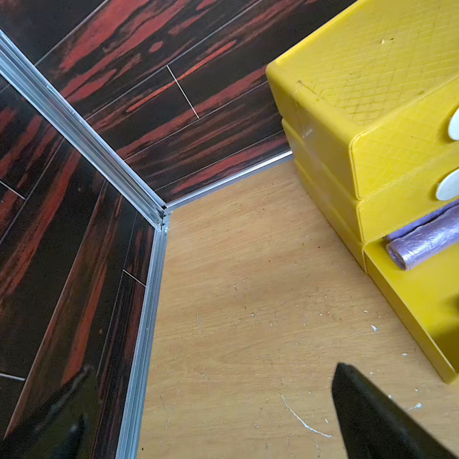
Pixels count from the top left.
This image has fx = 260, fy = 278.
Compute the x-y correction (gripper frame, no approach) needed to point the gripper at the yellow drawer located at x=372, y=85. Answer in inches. Right 5.6 inches and up 3.7 inches.
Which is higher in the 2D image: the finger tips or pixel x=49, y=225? Pixel x=49, y=225.
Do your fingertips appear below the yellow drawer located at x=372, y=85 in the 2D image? Yes.
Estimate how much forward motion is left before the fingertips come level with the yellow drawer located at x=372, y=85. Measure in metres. 0.197 metres.
